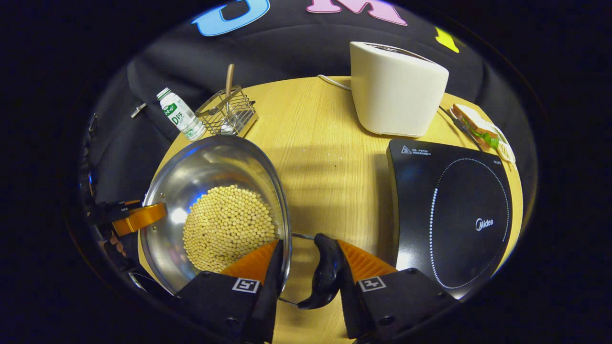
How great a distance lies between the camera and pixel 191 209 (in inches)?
7.85

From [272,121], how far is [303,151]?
5.02 inches

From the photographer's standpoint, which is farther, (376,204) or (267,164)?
(376,204)

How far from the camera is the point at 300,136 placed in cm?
27.1

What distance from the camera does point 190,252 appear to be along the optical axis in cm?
15.8

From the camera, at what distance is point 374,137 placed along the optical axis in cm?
24.0

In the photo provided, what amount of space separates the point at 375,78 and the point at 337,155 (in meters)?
0.144

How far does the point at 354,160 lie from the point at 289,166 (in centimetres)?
10.1

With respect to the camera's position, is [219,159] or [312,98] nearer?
[219,159]

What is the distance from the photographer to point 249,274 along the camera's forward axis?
0.074 m

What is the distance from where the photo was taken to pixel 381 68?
12.3cm

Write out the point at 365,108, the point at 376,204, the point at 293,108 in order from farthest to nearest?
the point at 293,108
the point at 365,108
the point at 376,204

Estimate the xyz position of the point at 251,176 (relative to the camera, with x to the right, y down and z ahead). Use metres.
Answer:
(-0.069, 0.002, 0.187)

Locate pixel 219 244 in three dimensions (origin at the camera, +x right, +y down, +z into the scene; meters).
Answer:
(-0.117, 0.106, 0.164)

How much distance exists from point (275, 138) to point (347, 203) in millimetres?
187

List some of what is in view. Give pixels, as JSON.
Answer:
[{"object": "induction cooktop", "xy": [449, 215]}]

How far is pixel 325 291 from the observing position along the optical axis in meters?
0.073

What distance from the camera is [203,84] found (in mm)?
431
